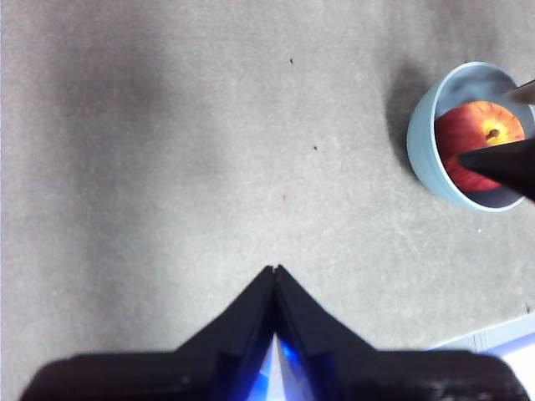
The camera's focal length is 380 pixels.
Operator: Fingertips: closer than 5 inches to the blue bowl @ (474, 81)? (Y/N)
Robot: N
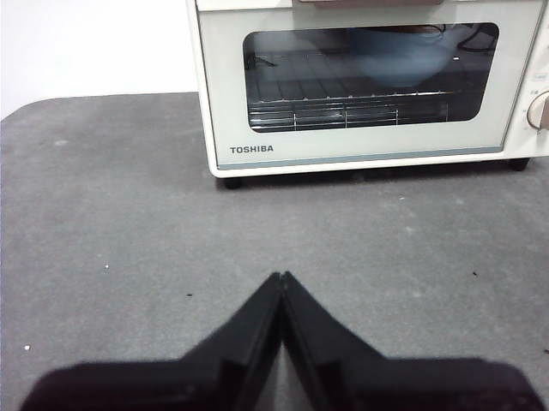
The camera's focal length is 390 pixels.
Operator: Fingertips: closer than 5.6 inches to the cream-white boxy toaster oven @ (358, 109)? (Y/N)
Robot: N
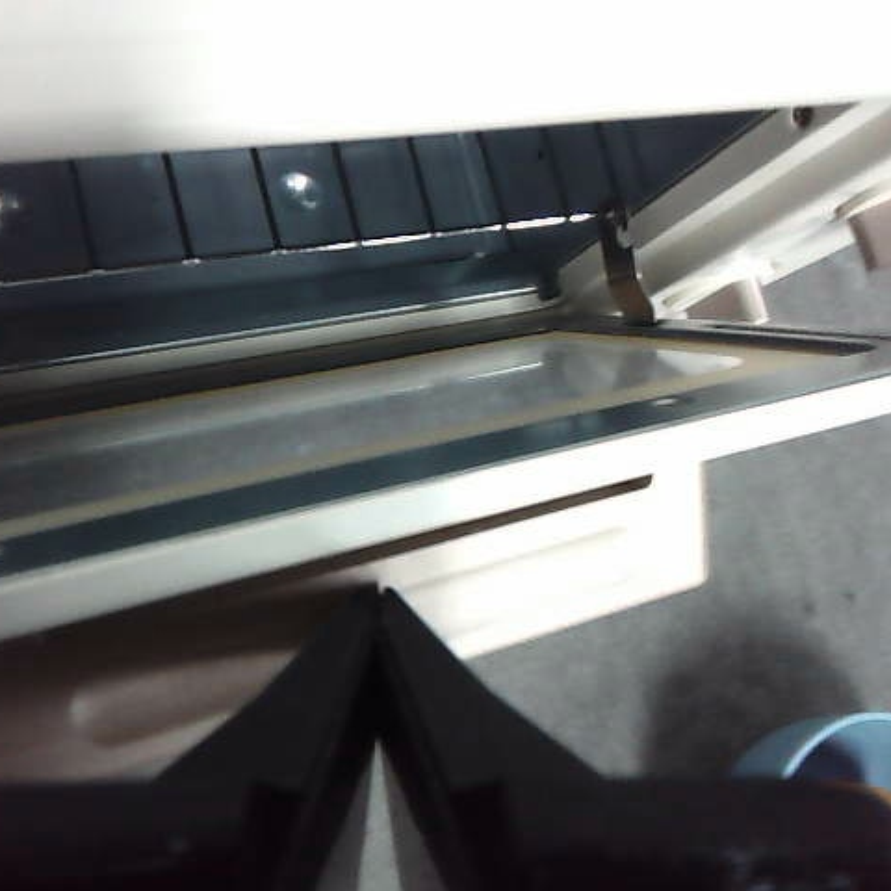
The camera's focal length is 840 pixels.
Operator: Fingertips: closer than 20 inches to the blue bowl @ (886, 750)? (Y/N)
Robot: Y
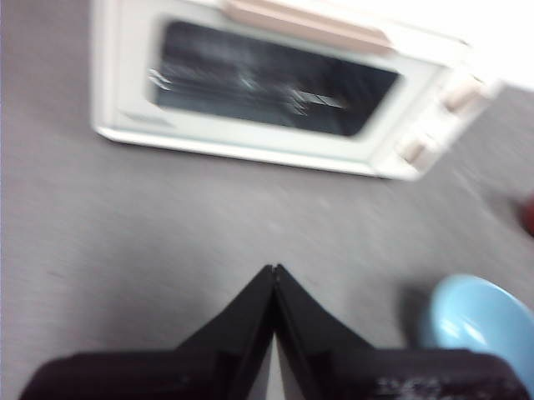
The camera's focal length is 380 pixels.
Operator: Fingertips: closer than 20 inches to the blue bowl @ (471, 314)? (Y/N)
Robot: Y
